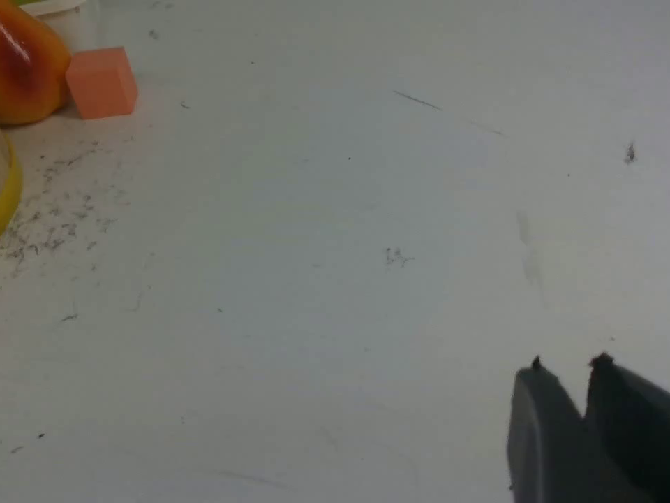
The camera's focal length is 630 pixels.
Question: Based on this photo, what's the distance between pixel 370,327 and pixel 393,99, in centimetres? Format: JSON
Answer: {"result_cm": 19.8}

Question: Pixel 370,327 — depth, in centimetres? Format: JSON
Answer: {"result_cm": 28.1}

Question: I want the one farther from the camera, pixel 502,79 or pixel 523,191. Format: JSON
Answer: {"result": "pixel 502,79"}

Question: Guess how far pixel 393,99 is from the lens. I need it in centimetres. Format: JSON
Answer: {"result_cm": 42.5}

